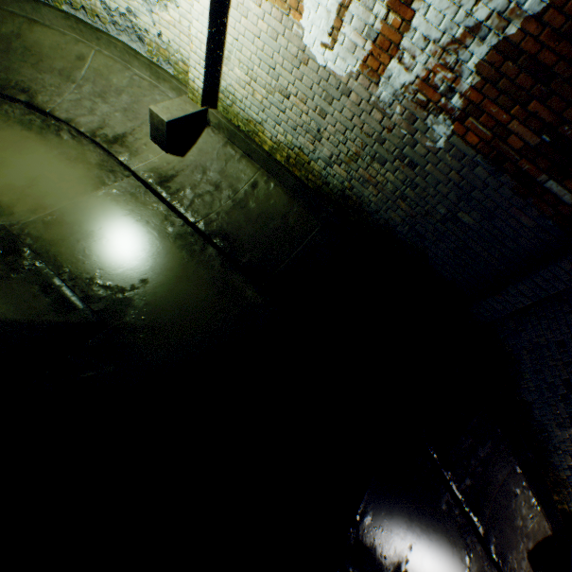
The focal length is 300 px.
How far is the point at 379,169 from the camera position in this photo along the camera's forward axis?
3716 mm

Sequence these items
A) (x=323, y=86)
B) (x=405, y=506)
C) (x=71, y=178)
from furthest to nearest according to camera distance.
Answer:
1. (x=71, y=178)
2. (x=405, y=506)
3. (x=323, y=86)

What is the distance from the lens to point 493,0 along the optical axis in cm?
230

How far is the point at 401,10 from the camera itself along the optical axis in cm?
269

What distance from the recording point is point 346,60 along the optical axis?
10.6 feet

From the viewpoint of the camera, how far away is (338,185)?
4.20 m

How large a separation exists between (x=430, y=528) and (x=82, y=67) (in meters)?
8.41

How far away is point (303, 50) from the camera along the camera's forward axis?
134 inches

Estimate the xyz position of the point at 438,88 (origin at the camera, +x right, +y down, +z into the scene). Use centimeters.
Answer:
(146, -189, 288)

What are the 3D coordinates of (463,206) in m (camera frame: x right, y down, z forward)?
(2.00, -0.90, 3.39)

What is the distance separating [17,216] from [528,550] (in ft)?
31.6

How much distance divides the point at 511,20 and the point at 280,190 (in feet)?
9.79

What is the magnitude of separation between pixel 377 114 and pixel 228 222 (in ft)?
7.69

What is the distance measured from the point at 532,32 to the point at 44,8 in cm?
636

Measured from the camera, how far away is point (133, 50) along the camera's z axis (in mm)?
4715

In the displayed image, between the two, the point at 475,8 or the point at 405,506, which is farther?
the point at 405,506

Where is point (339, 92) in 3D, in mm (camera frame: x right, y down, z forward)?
(617, -2221, 3449)

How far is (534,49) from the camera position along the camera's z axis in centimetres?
233

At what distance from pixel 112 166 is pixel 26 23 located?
271 centimetres

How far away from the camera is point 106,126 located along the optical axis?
14.9 ft

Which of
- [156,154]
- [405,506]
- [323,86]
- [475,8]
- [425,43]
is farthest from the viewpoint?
[156,154]

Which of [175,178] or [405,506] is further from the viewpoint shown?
[175,178]

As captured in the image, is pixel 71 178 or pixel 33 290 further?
pixel 71 178
